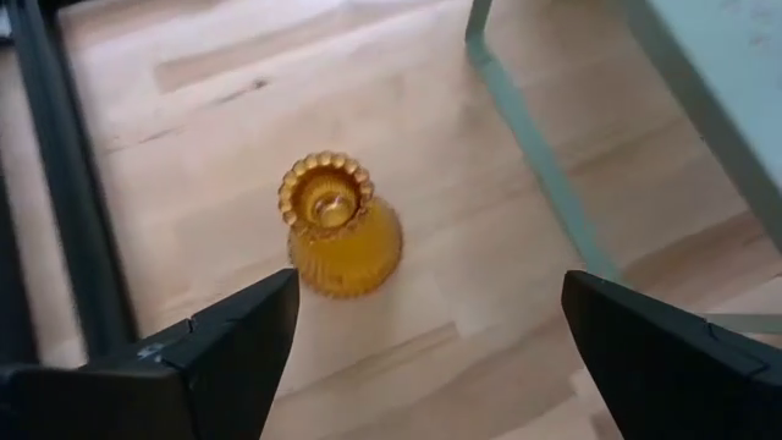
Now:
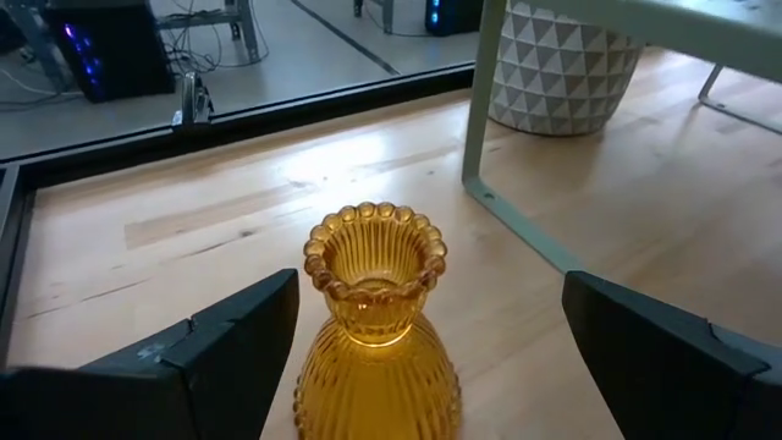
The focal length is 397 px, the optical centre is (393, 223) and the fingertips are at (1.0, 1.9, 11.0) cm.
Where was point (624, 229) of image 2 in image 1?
[601, 113]
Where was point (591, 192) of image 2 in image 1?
[589, 64]
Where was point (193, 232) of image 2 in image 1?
[214, 78]
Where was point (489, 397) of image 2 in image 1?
[432, 252]
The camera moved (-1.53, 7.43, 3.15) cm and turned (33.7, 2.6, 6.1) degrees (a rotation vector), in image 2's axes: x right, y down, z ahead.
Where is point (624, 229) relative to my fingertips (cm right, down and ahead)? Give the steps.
Match in image 1: (601, 113)
Lens distortion: small
With the camera's turn undone = (601, 113) rotated by (-33.7, -2.6, -6.1) degrees = (578, 332)
Shift in y = 332 - 229 = 103 px
Pixels from centre = 332 - 223 = 109 px
Depth = (focal length * move down - pixels from centre * move ahead) / shift = (397 * 7.43 - 109 * 3.15) / 103 = (2949.71 - 343.35) / 103 = 2606.36 / 103 = 25.3 cm
Right of the camera ≈ 14.9 cm
Down from the camera ≈ 0.4 cm
From the fingertips = (right, down, depth) - fingertips = (14.9, 0.4, 25.3) - (1.0, 1.9, 11.0) = (13.9, -1.5, 14.3) cm
Is that point where the fingertips would close? no
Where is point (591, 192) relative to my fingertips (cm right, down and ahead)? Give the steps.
Match in image 1: (589, 64)
Lens distortion: small
With the camera's turn undone = (589, 64) rotated by (-33.7, -2.6, -6.1) degrees = (551, 289)
Shift in y = 289 - 192 = 97 px
Pixels from centre = 289 - 223 = 66 px
Depth = (focal length * move down - pixels from centre * move ahead) / shift = (397 * 7.43 - 66 * 3.15) / 97 = (2949.71 - 207.9) / 97 = 2741.81 / 97 = 28.3 cm
Right of the camera = (x - centre x) * depth / focal length = (591 - 393) * 28.3 / 397 = 14.1 cm
Down from the camera = (y - centre y) * depth / focal length = (192 - 223) * 28.3 / 397 = -2.2 cm
From the fingertips = (right, down, depth) - fingertips = (14.1, -2.2, 28.3) - (1.0, 1.9, 11.0) = (13.1, -4.1, 17.3) cm
Is that point where the fingertips would close? no
